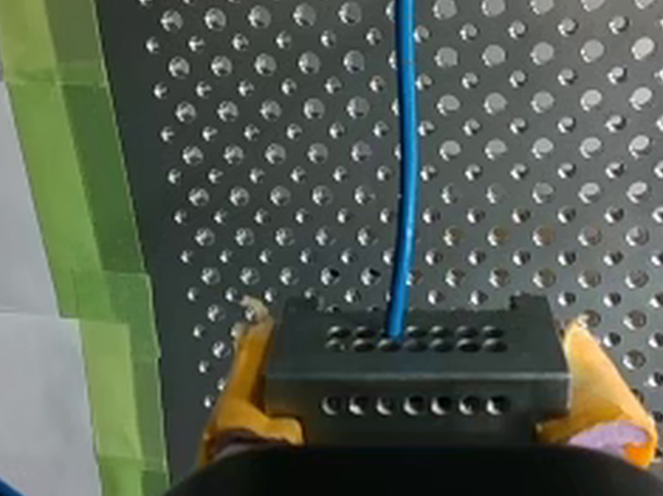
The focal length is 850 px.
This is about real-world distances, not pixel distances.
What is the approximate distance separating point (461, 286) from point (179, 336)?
146 millimetres

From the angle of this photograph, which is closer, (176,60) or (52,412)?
(176,60)

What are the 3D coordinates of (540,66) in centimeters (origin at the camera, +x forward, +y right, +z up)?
(34.6, 8.6, 7.6)

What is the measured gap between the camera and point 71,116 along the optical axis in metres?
0.406

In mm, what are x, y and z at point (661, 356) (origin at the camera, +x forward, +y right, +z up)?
(378, 150, -50)

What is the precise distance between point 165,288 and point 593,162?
21.4 centimetres

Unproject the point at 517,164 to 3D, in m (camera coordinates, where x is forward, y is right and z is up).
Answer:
(0.364, 0.081, 0.036)

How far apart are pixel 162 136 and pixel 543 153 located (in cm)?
17.4

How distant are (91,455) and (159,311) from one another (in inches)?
4.03

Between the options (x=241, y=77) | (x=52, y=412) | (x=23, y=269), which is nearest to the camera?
(x=241, y=77)

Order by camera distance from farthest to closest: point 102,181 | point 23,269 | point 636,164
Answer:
1. point 23,269
2. point 102,181
3. point 636,164

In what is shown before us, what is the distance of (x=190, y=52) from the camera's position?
1.249 feet

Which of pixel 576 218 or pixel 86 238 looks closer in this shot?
pixel 576 218

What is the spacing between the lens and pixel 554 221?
36.7 centimetres

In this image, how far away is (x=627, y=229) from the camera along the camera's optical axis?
1.184 ft

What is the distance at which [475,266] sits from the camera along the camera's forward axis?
0.384m

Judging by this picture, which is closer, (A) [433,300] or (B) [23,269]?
(A) [433,300]

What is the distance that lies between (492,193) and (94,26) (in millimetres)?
192

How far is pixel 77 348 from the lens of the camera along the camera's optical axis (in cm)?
45.3

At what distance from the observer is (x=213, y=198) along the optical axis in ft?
1.324

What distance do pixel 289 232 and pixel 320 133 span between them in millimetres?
52

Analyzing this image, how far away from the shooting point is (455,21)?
0.348 meters

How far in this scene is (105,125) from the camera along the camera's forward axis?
1.324ft
